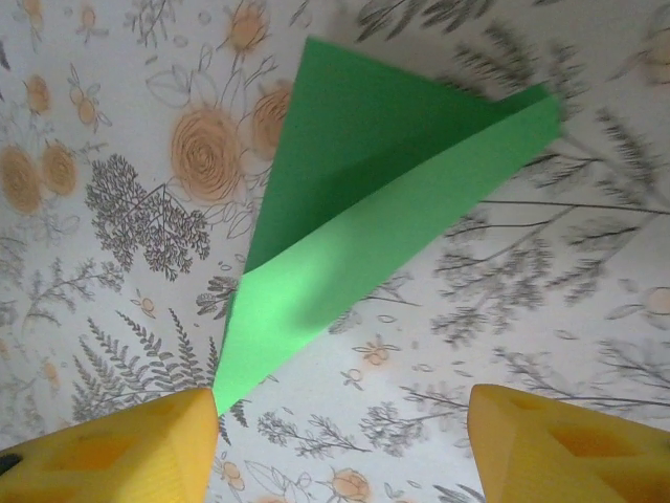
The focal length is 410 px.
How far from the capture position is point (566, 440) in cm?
7.1

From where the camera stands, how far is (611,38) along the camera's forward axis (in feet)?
0.359

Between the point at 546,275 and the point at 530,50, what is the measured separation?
68 millimetres

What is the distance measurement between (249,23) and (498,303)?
137 millimetres

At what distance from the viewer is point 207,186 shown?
0.181 metres

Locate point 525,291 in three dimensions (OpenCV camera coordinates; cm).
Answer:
(6.2, 1.3, 13.4)

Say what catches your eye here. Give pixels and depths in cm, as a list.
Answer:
- plane (366, 220): 11.9 cm

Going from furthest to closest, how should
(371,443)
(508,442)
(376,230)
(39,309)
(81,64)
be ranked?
(39,309) > (81,64) > (371,443) > (376,230) > (508,442)

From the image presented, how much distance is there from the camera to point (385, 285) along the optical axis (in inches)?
6.12

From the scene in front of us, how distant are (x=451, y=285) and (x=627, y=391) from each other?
6.3 cm

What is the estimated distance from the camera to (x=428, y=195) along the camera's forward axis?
0.389ft

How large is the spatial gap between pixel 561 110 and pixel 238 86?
117 millimetres

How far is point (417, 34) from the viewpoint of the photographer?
0.130 metres

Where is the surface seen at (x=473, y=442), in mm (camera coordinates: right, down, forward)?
(31, 44, 92)

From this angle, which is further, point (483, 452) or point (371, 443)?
point (371, 443)

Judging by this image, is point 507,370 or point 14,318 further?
point 14,318

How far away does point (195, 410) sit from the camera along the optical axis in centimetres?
8.1

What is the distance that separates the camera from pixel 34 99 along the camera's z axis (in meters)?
0.218
